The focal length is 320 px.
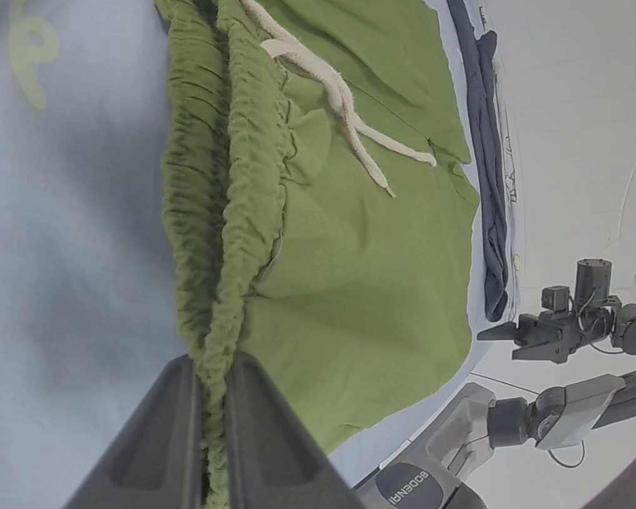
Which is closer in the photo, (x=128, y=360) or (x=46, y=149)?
(x=46, y=149)

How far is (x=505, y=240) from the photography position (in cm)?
66.3

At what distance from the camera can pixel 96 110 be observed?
0.095m

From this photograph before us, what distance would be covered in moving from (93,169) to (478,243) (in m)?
0.601

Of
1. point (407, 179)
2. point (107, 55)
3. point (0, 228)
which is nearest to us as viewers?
point (0, 228)

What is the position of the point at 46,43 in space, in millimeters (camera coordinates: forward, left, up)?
(74, 96, 77)

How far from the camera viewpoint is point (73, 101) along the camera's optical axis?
87 millimetres

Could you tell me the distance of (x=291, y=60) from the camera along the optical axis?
13.3 cm

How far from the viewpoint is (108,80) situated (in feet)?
0.317

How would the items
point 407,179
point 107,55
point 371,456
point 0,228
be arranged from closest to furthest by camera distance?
point 0,228 → point 107,55 → point 407,179 → point 371,456

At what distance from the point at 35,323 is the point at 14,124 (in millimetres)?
73

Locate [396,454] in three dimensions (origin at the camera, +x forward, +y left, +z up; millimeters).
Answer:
(371, -103, -235)

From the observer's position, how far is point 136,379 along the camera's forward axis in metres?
0.117

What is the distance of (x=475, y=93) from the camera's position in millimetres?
591

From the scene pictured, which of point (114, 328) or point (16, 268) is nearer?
point (16, 268)

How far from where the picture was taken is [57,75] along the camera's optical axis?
3.15 inches

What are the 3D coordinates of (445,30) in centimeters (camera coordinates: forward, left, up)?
(51.8, -26.2, 38.8)

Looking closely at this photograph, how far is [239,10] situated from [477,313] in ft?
2.041

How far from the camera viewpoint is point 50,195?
8.5 cm

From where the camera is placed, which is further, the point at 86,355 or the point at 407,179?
the point at 407,179

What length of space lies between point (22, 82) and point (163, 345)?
0.395 ft

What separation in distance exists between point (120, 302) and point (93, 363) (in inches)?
1.05

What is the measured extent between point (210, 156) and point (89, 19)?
8.1cm
